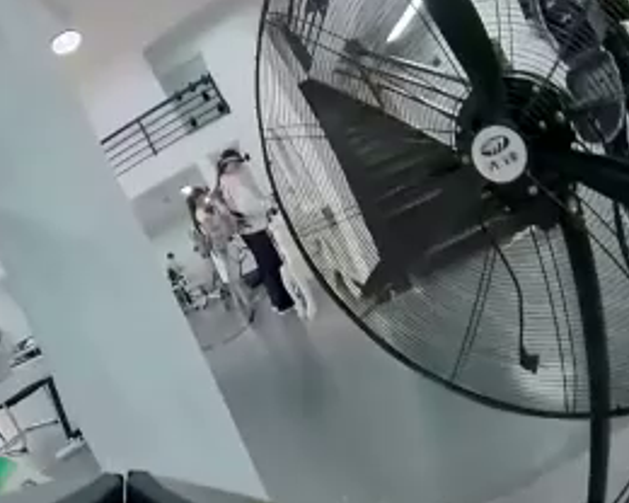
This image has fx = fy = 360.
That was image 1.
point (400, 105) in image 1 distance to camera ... 52.2 cm
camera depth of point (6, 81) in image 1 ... 46.6 cm
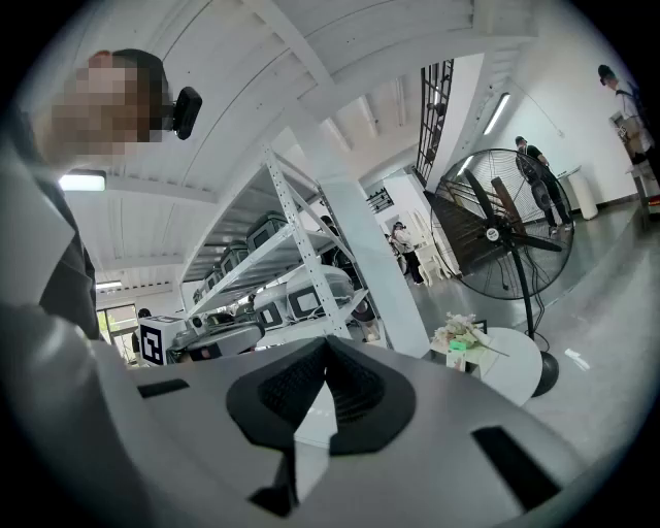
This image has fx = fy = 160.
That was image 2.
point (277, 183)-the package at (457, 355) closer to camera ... The package at (457, 355)
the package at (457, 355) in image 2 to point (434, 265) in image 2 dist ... 281.2 cm
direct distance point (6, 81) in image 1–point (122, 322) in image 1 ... 49.7 cm
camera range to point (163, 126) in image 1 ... 519.9 cm
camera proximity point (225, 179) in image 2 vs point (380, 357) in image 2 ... Point (380, 357) in image 2
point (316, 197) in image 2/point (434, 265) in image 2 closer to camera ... Point (316, 197) in image 2
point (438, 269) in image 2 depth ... 265.2 cm
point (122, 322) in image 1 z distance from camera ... 53.9 cm
